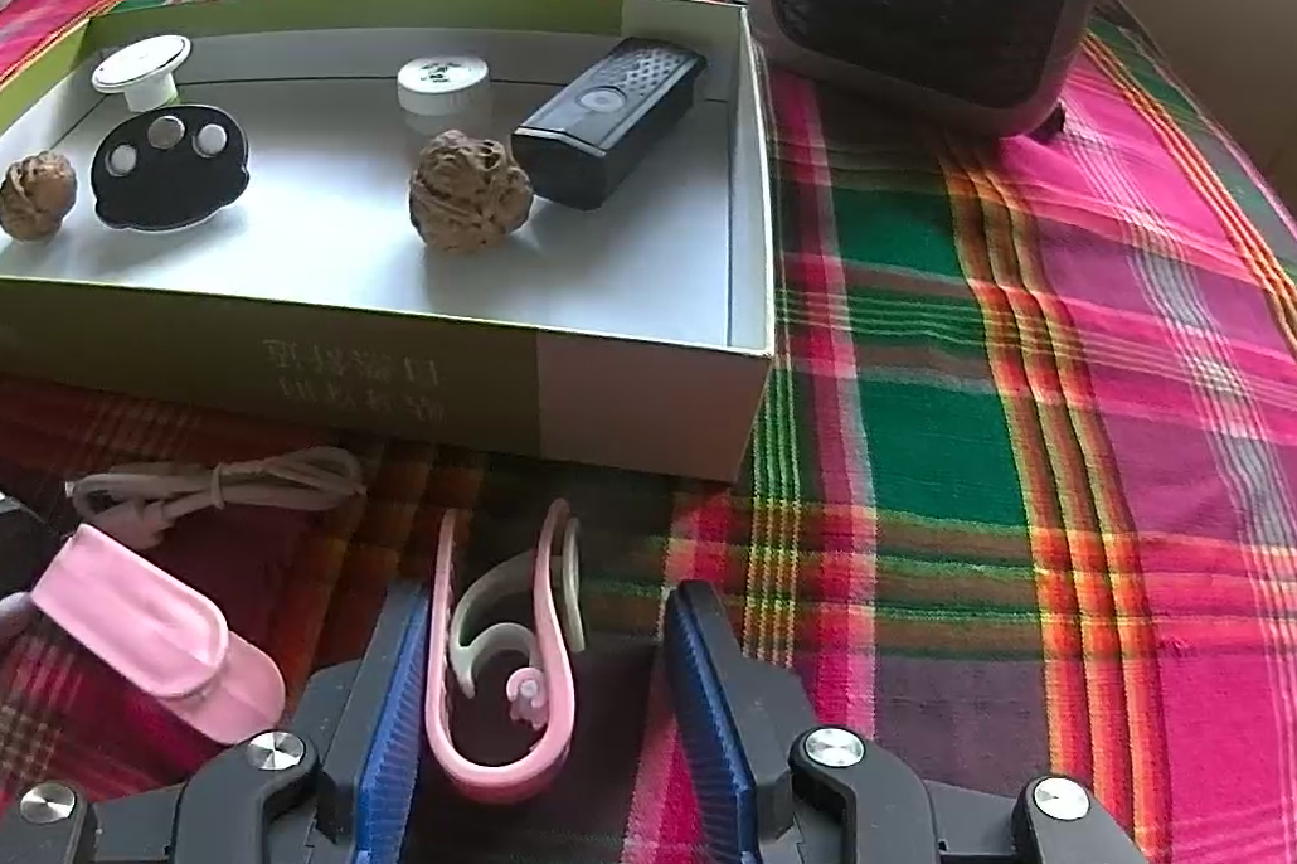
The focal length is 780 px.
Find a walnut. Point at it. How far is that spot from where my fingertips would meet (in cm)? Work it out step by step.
Where the fingertips would meet: pixel (549, 621), depth ≈ 12.9 cm
Walnut: pixel (469, 190), depth ≈ 16.6 cm
Forward = object depth - fingertip depth = 16.6 - 12.9 = 3.7 cm
Right of the fingertips ≈ -1.7 cm
Down from the fingertips ≈ -8.4 cm
Total distance = √(forward² + right² + down²) = √(3.7² + (-1.7)² + (-8.4)²) = 9.3 cm
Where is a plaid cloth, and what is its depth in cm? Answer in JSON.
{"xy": [1084, 493], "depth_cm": 14.0}
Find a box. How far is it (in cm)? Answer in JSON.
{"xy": [615, 339], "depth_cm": 11.8}
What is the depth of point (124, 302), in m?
0.132
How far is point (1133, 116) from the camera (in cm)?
26.2
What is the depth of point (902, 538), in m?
0.136
